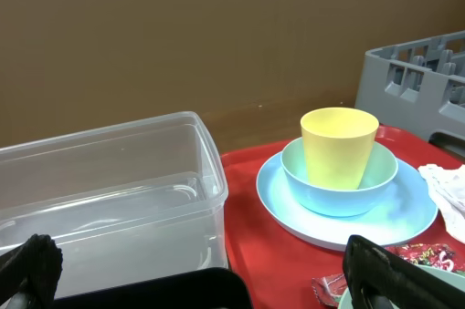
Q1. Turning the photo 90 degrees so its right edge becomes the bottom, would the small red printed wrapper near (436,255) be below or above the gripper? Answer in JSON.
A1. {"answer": "below"}

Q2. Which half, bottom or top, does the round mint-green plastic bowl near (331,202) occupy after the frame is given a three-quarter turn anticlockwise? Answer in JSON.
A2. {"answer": "bottom"}

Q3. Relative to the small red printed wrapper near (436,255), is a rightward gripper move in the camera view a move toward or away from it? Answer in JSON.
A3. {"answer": "toward"}

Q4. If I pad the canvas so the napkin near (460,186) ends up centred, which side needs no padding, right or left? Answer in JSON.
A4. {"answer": "left"}

